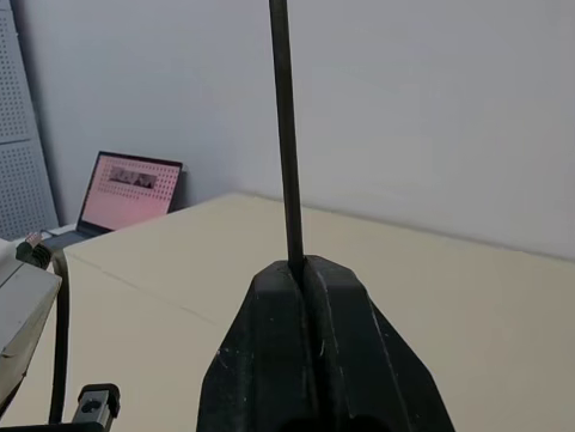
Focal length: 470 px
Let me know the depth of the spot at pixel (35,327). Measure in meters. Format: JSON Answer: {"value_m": 0.110}
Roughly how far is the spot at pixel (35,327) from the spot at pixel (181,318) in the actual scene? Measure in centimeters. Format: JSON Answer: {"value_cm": 39.8}
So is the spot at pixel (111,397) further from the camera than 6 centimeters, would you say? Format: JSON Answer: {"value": true}
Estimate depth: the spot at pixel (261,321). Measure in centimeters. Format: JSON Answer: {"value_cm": 7.0}
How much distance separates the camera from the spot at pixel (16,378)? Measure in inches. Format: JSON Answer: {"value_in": 4.3}
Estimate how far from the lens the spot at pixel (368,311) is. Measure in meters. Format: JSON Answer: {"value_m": 0.073}
